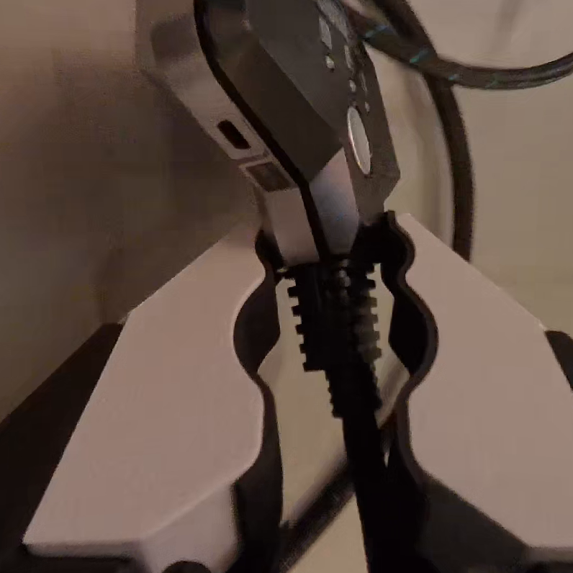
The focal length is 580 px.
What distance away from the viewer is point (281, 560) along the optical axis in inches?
7.00

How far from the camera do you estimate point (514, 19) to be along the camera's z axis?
0.702 feet

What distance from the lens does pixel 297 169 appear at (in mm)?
98

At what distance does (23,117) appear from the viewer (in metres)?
0.133

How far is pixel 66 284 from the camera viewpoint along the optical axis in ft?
0.465

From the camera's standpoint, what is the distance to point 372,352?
118 millimetres

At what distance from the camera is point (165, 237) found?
15.3cm

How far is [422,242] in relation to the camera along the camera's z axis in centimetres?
11.4
